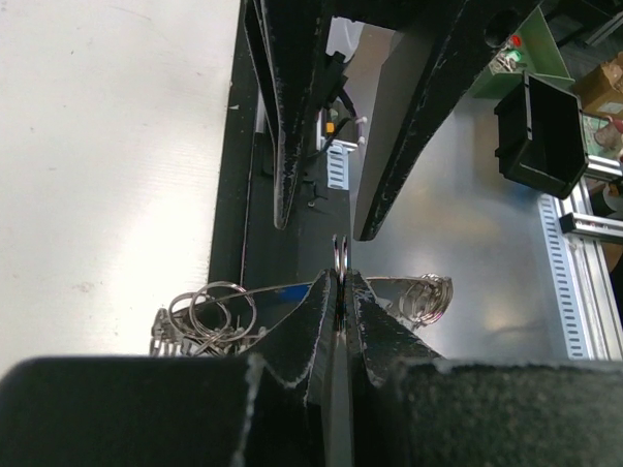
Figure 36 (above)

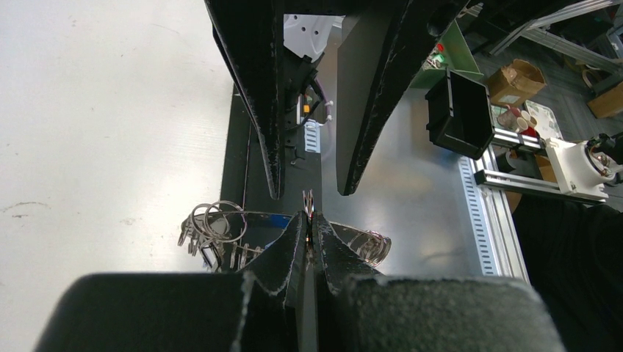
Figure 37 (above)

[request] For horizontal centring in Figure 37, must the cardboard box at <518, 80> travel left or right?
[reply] Left
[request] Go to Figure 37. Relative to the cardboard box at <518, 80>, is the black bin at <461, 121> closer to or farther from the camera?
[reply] Closer
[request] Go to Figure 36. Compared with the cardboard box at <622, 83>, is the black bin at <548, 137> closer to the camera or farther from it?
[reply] Closer
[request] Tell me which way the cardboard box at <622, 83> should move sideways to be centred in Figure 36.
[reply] Left
